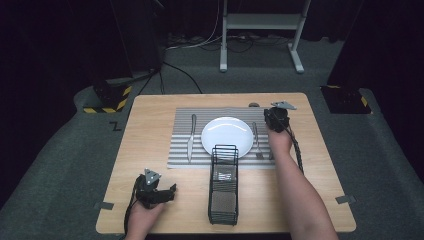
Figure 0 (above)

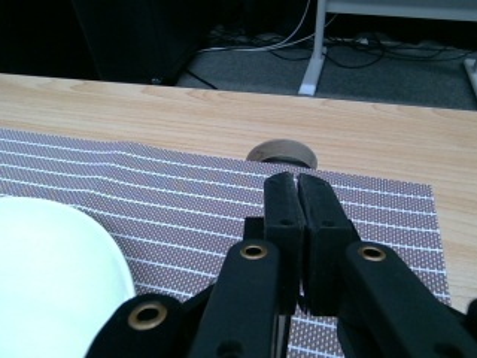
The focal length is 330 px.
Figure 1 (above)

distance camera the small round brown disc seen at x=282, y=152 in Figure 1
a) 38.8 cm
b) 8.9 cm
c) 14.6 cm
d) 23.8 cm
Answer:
d
